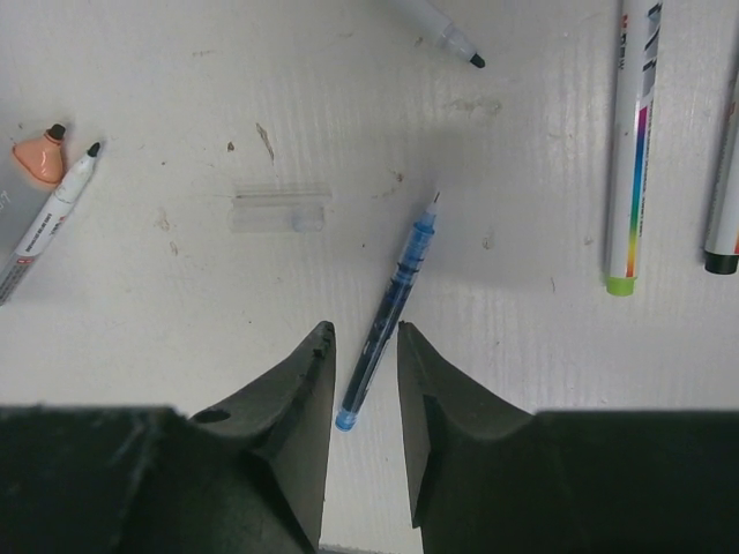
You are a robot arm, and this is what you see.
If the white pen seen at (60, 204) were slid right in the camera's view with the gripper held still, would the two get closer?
yes
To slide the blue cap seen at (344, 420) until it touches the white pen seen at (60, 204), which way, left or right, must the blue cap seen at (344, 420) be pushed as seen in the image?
left
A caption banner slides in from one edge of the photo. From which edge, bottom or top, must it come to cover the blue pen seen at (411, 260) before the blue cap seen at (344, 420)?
top
